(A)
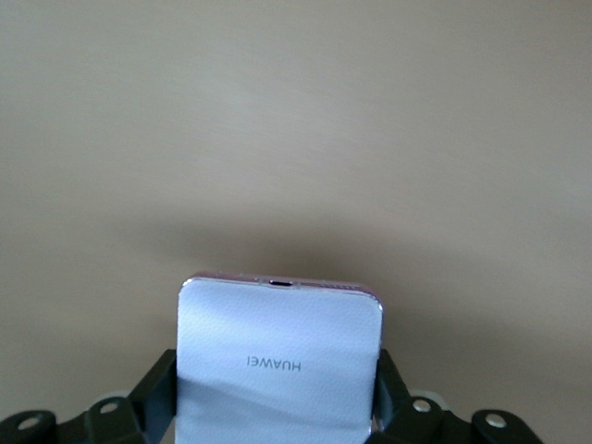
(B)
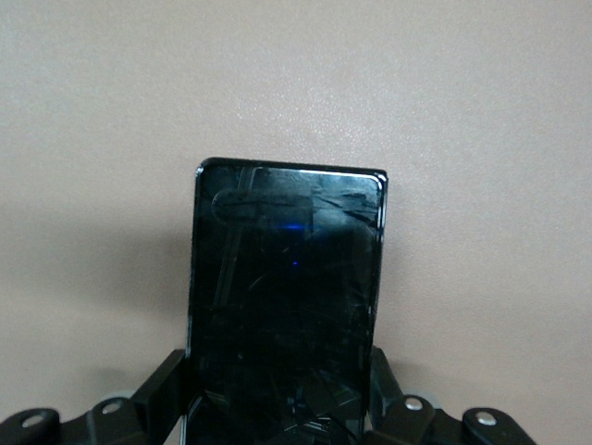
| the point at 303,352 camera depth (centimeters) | 13.5 |
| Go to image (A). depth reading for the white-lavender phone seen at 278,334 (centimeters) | 12.8 |
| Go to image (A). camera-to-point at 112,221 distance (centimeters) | 21.9 |
